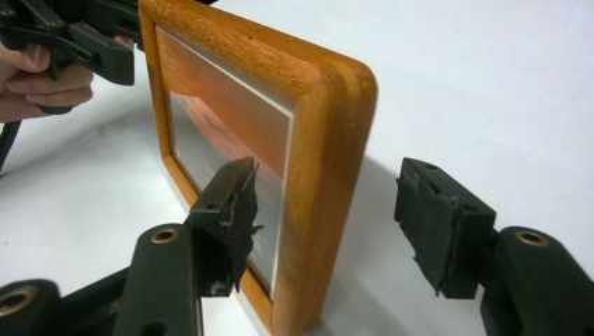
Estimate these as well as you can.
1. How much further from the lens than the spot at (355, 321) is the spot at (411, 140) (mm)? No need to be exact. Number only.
62
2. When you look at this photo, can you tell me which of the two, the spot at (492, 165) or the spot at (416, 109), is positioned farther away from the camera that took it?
spot at (416, 109)
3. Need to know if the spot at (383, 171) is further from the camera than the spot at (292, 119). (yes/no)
Yes.
